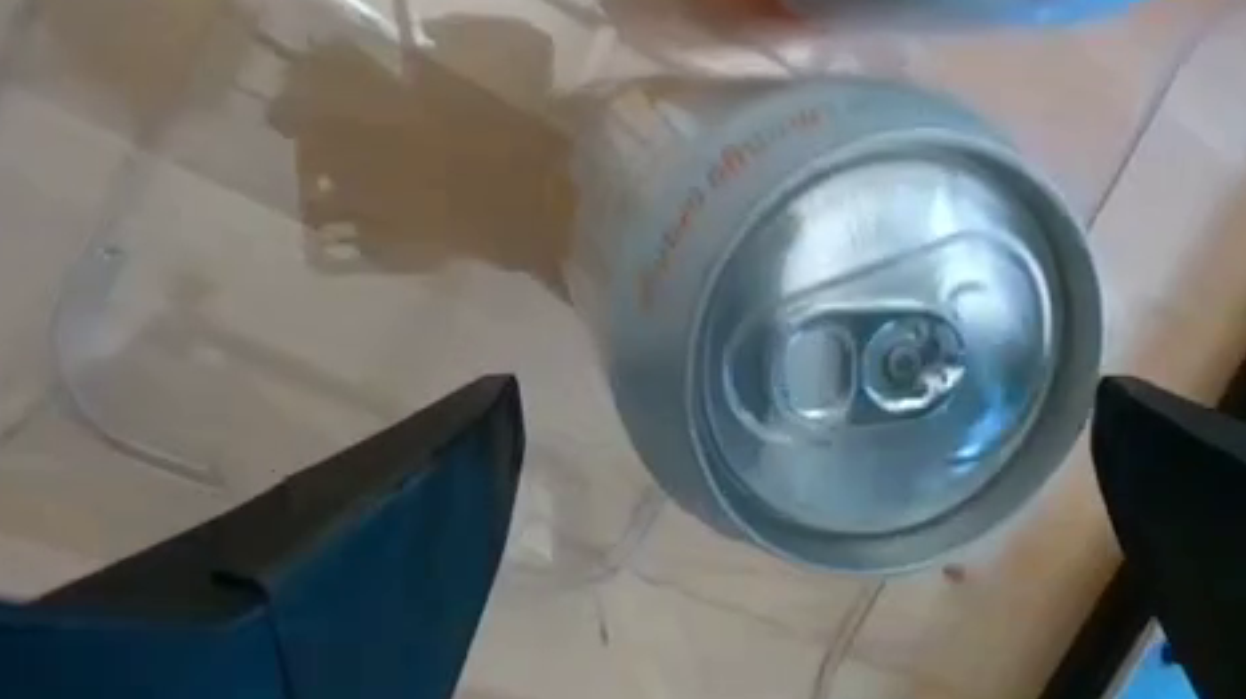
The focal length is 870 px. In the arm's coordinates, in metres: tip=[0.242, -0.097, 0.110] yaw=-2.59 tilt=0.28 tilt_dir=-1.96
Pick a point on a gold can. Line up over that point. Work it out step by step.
Gold can: at (828, 334)
Spot straight below the gripper: (824, 413)
Error right in the picture: about 0.000 m
Error up in the picture: about 0.011 m
Picture right, in the arm's axes = (cos(yaw), sin(yaw)) = (cos(-2.59), sin(-2.59)) = (-0.852, -0.524)
Picture up, in the arm's axes = (-sin(yaw), cos(yaw)) = (0.524, -0.852)
Move = error right * picture right + error up * picture up = 0.000 * (-0.852, -0.524) + 0.011 * (0.524, -0.852) = (0.006, -0.009) m
New position = tip + move = (0.242, -0.097) + (0.006, -0.009) = (0.248, -0.106) m
Distance to move = sqrt(0.006^2 + (-0.009)^2) = 0.011 m
Already lined up (within 0.02 m)? 0.011 < 0.02, so yes
